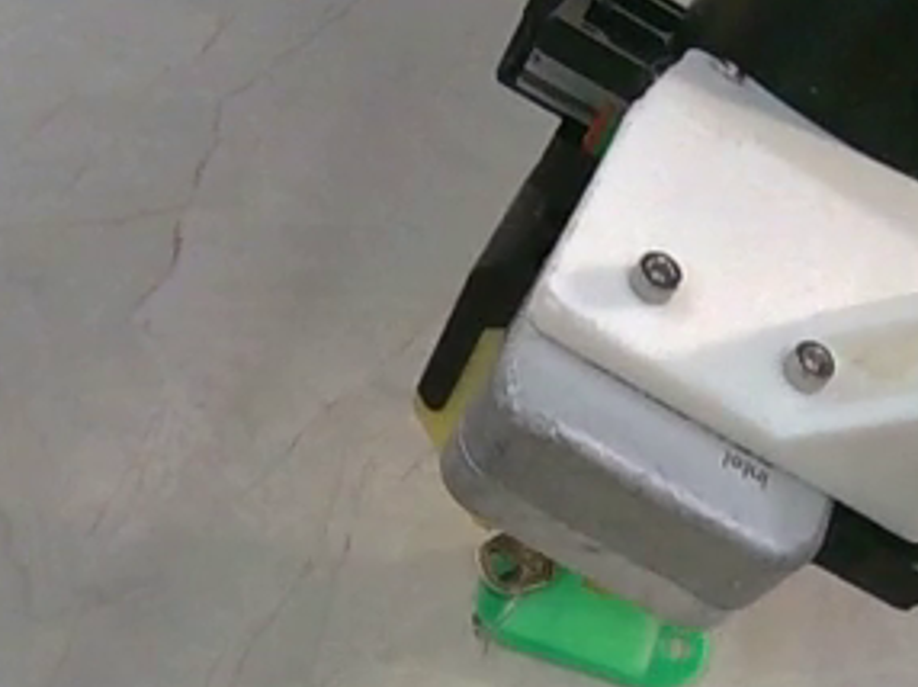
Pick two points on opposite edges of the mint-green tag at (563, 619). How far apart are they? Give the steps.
Physical span ~ 4.8 cm
Opposite edges: (478, 579), (692, 682)
Apparent span = sqrt((692 - 478)**2 + (682 - 579)**2) = 237 px
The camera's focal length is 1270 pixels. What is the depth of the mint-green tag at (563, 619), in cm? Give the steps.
Distance from the camera = focal length * physical span / apparent span = 1270 * 4.8 / 237 = 25.7 cm
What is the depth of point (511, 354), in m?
0.14
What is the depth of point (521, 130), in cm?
32.1
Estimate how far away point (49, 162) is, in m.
0.30
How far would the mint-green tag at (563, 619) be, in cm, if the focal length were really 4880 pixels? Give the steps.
Distance from the camera = focal length * physical span / apparent span = 4880 * 4.8 / 237 = 98.8 cm
